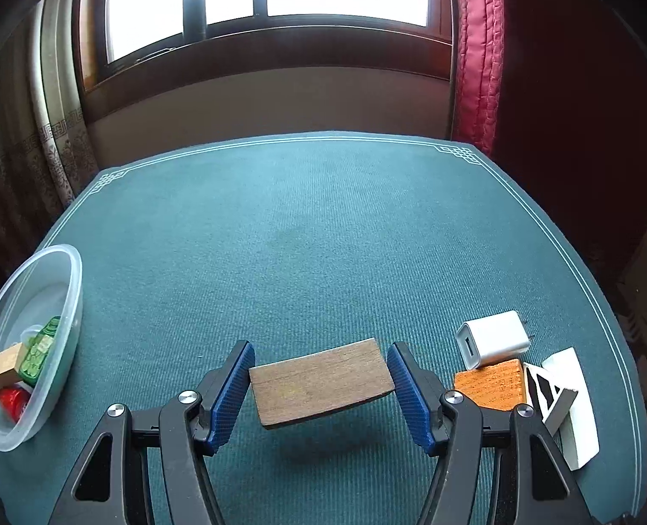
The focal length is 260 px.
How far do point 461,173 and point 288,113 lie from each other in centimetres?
44.4

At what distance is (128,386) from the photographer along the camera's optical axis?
12.0 centimetres

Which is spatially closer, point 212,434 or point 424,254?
point 212,434

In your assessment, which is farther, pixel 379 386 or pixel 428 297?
pixel 428 297

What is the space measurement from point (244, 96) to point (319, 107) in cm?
18.9

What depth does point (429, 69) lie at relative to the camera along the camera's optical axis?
497 millimetres

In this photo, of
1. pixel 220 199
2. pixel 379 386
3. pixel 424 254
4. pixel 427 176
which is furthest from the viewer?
pixel 427 176

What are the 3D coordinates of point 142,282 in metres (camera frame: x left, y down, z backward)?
(0.151, 0.015, -0.181)

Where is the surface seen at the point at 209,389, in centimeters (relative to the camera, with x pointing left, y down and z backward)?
(3.9, 4.3, -7.6)

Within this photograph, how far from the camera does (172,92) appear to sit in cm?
48.2

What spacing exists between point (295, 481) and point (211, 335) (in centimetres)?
10.2

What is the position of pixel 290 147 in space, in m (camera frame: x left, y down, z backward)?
(0.049, -0.172, -0.361)

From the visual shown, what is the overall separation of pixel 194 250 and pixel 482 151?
1.768 ft

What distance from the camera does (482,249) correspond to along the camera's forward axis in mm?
213

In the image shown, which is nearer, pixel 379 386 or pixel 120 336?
pixel 379 386

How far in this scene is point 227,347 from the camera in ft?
0.482

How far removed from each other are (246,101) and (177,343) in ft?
1.983

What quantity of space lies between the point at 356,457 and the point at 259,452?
4.9 centimetres

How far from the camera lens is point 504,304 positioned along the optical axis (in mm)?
169

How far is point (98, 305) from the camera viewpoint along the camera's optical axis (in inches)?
6.40

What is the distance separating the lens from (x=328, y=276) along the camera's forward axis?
188 millimetres

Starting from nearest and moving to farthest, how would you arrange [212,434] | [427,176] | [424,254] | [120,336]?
[212,434] → [120,336] → [424,254] → [427,176]

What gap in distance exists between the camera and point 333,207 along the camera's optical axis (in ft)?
0.817
